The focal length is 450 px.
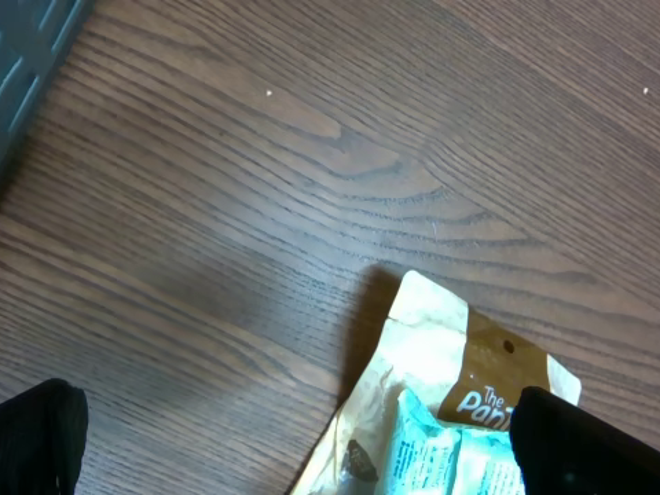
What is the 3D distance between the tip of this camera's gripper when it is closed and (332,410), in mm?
166

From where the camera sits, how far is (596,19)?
11.30 inches

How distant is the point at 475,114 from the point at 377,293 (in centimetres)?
11.9

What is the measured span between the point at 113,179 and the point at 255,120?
79mm

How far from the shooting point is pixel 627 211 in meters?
0.30

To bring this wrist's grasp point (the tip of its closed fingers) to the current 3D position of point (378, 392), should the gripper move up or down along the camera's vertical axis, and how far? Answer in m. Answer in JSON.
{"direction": "down", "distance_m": 0.041}

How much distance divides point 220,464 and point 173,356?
0.210ft

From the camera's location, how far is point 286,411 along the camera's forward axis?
243 mm

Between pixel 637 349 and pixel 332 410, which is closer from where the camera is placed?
pixel 332 410

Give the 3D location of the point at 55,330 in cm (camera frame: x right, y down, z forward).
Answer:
(-13.7, 4.2, 21.1)

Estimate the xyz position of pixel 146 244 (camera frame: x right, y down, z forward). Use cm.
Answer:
(-9.4, -0.2, 22.1)

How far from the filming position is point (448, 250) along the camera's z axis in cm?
26.6

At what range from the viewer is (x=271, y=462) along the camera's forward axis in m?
0.24

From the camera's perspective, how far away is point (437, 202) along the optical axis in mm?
263

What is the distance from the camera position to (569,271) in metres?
0.29

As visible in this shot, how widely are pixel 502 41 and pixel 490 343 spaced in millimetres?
175

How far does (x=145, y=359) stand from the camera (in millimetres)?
223

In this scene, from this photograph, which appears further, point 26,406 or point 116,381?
point 116,381

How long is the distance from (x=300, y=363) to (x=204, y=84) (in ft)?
0.52

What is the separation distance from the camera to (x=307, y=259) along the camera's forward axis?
24.4 centimetres

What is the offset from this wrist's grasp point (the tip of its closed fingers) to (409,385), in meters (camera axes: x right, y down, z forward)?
(0.047, 0.033, 0.126)

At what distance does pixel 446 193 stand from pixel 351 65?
9.0 centimetres

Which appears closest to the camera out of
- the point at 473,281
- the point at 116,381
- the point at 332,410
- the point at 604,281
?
the point at 116,381

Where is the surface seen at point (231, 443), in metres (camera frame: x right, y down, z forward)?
(-0.053, 0.105, 0.236)

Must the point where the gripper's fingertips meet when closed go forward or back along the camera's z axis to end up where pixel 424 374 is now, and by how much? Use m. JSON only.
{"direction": "forward", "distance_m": 0.127}

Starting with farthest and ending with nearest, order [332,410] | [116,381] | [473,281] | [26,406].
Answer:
1. [473,281]
2. [332,410]
3. [116,381]
4. [26,406]

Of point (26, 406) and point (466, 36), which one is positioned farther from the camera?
point (466, 36)
